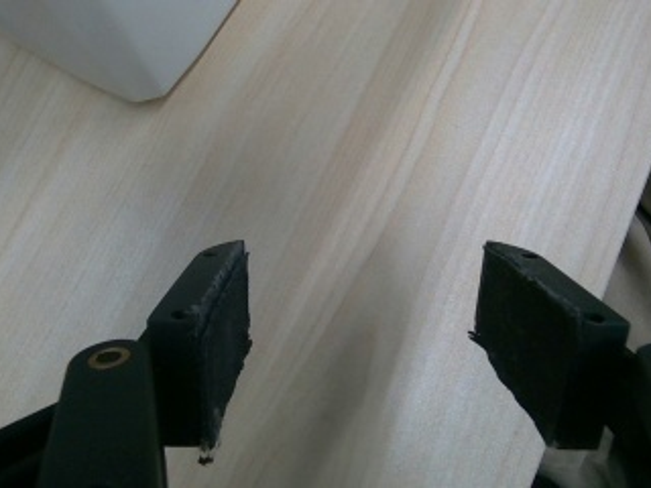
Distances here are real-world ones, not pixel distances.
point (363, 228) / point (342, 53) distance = 6.5 centimetres
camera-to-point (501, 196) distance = 15.6 centimetres
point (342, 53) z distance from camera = 16.1 centimetres
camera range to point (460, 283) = 15.2 centimetres
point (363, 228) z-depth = 15.3 centimetres
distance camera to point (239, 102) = 15.7 centimetres
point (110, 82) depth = 13.5 centimetres
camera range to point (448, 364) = 14.8 centimetres
